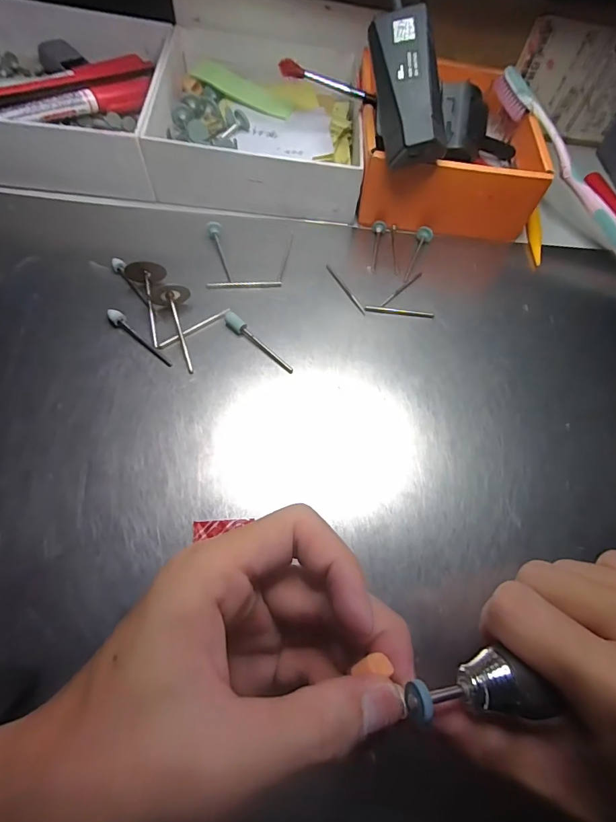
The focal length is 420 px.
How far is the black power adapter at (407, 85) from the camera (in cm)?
22.1
